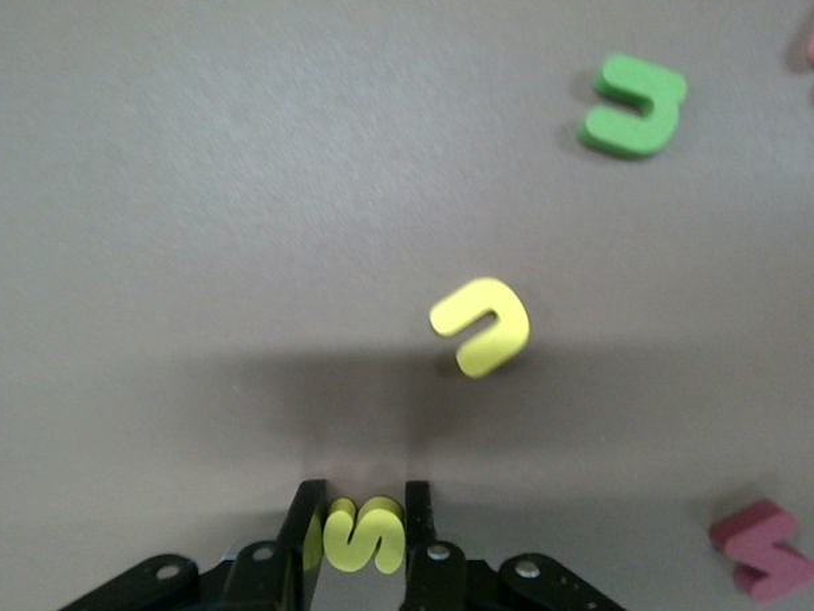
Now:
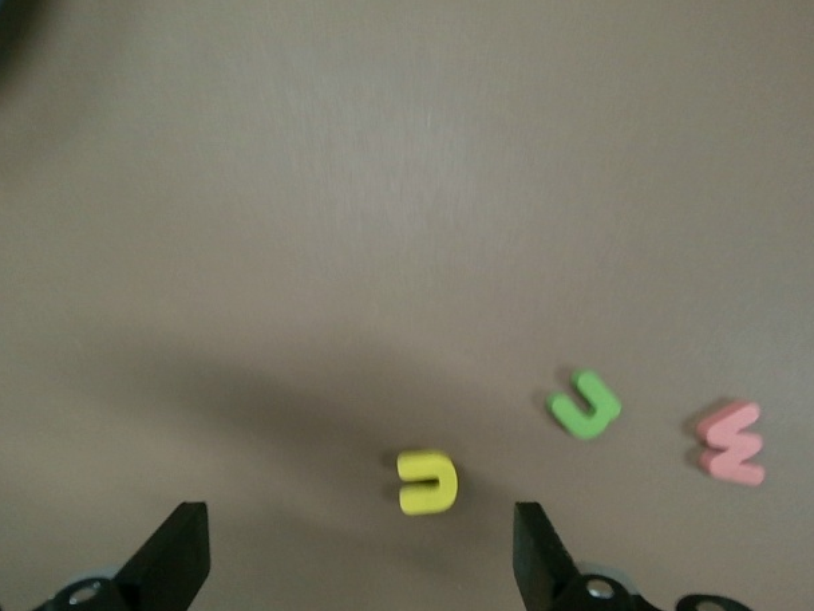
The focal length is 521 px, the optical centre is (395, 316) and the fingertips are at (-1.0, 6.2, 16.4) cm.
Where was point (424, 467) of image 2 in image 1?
[467, 307]
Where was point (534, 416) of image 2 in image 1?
[573, 161]
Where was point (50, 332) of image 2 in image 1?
out of view
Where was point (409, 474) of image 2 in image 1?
[452, 327]
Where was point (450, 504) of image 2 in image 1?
[526, 332]
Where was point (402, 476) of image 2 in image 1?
[444, 332]
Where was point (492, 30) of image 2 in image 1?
out of view
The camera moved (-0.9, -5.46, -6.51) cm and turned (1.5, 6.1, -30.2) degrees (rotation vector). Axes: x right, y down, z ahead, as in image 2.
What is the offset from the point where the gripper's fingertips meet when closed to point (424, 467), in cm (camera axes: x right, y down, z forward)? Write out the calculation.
Same point in image 1: (467, 307)
Lens distortion: small
Corrected for the turn = (467, 307) rotated by (-1.5, -6.1, 30.2) degrees = (405, 343)
Disparity in y = 343 - 467 = -124 px
Pixels from centre = 343 - 316 = 27 px
Depth = (focal length * move down - pixels from centre * move ahead) / disparity = (521 * (-5.46) - 27 * (-6.51)) / (-124) = (-2844.66 - (-175.77)) / (-124) = -2668.89 / (-124) = 21.5 cm
Right of the camera = (x - centre x) * depth / focal length = (424 - 395) * 21.5 / 521 = 1.2 cm
Down from the camera = (y - centre y) * depth / focal length = (467 - 316) * 21.5 / 521 = 6.2 cm
Offset = (right, down, depth) - fingertips = (1.2, 6.2, 21.5) - (-1.0, 6.2, 16.4) = (2.2, 0.0, 5.1) cm
Would the fingertips close on that exact spot? no
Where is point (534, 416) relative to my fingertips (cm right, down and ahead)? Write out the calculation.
Same point in image 1: (573, 161)
Lens distortion: small
Corrected for the turn = (573, 161) rotated by (-1.5, -6.1, 30.2) degrees = (562, 272)
Disparity in y = 272 - 416 = -144 px
Pixels from centre = 272 - 316 = -44 px
Depth = (focal length * move down - pixels from centre * move ahead) / disparity = (521 * (-5.46) - (-44) * (-6.51)) / (-144) = (-2844.66 - 286.44) / (-144) = -3131.1 / (-144) = 21.7 cm
Right of the camera = (x - centre x) * depth / focal length = (534 - 395) * 21.7 / 521 = 5.8 cm
Down from the camera = (y - centre y) * depth / focal length = (416 - 316) * 21.7 / 521 = 4.2 cm
Offset = (right, down, depth) - fingertips = (5.8, 4.2, 21.7) - (-1.0, 6.2, 16.4) = (6.8, -2.0, 5.3) cm
Would the fingertips close on that exact spot? no
